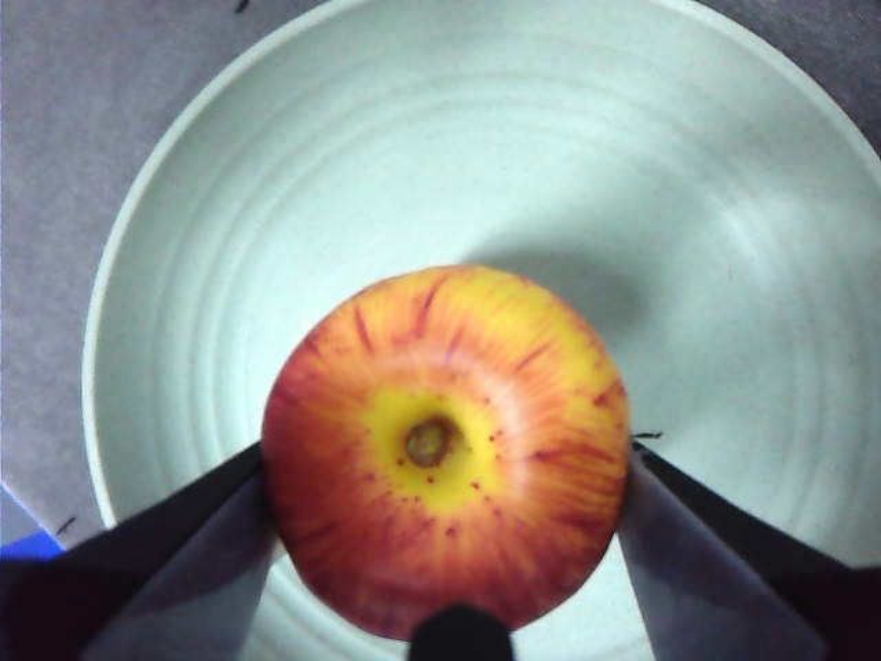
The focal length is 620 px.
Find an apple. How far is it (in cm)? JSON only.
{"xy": [448, 419], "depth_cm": 10.2}
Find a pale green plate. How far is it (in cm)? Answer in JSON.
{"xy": [625, 152], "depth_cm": 15.2}
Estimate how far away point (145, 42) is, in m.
0.17
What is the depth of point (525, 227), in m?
0.16
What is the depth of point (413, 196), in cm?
16.3
